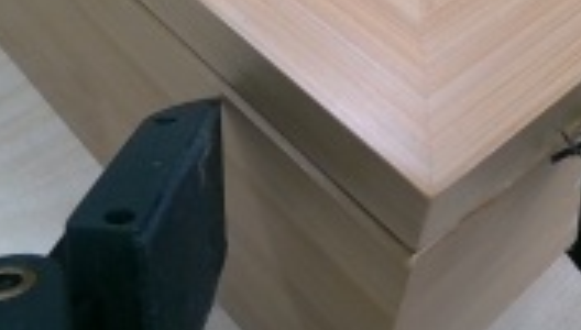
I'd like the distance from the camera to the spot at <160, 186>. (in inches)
It's 3.0 in away.
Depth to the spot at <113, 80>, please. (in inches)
It's 5.2 in away.
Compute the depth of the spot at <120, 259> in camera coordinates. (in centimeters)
Approximately 6.9 cm.
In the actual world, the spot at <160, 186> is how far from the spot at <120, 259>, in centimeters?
~1.0 cm
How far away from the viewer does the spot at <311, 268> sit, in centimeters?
Roughly 11.0 cm.
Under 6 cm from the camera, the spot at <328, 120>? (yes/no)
no
